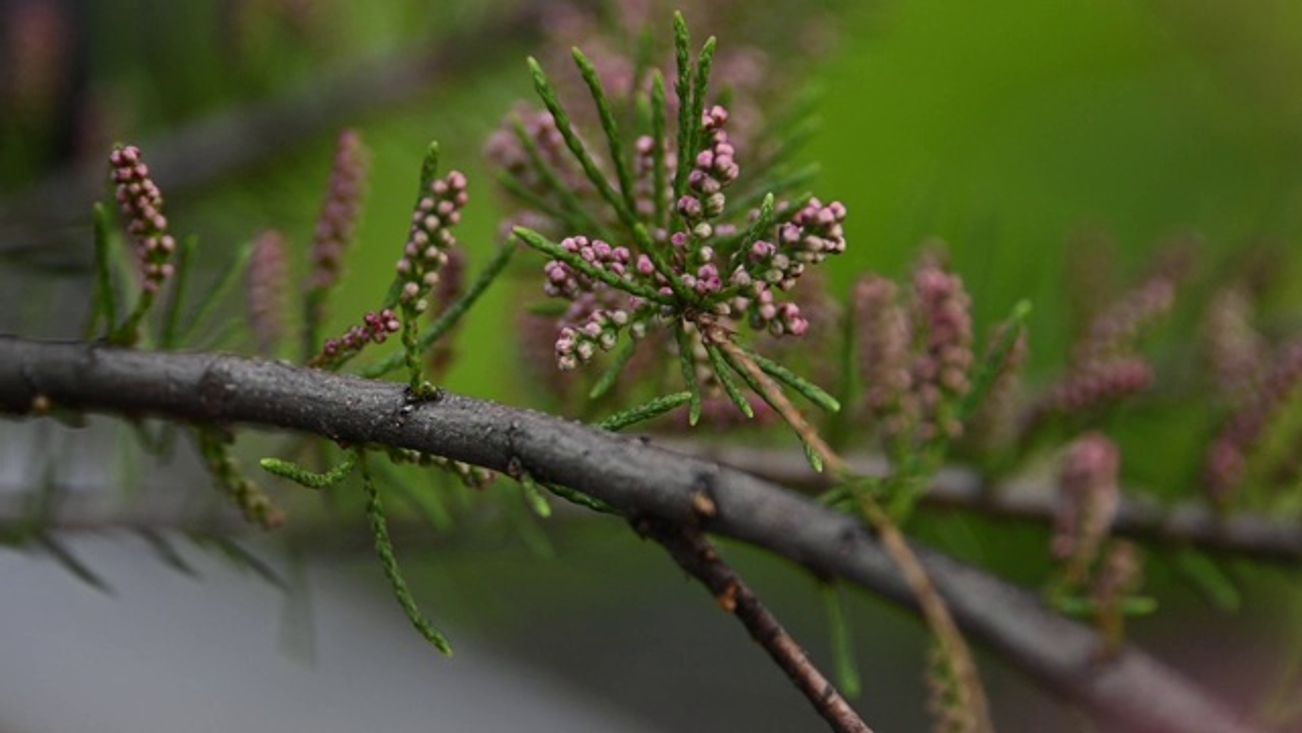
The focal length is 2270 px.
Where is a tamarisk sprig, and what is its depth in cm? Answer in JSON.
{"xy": [676, 243], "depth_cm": 20.1}
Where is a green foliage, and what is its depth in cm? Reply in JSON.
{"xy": [393, 562], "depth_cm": 19.1}
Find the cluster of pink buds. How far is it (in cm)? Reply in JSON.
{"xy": [692, 261], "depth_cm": 20.1}
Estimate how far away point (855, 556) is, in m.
0.218
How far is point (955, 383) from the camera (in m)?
0.234
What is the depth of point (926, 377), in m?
0.237
